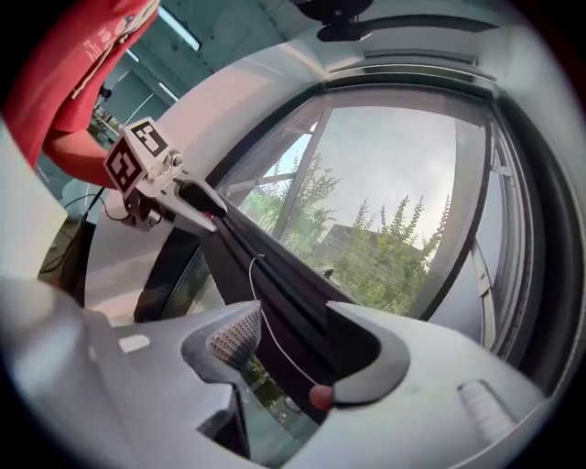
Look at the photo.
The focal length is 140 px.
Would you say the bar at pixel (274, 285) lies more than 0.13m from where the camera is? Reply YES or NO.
YES.
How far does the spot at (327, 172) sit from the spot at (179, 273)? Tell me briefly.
0.745m or so.
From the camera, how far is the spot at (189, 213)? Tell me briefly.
I'd estimate 0.164m.
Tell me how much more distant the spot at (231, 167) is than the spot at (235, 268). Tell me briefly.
0.197m, approximately.
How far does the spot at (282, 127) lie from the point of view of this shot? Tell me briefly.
I'd estimate 0.447m.
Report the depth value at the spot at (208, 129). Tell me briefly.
Close to 0.326m.
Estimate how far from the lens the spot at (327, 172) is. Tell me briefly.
The camera is 0.550m from the spot at (327, 172).
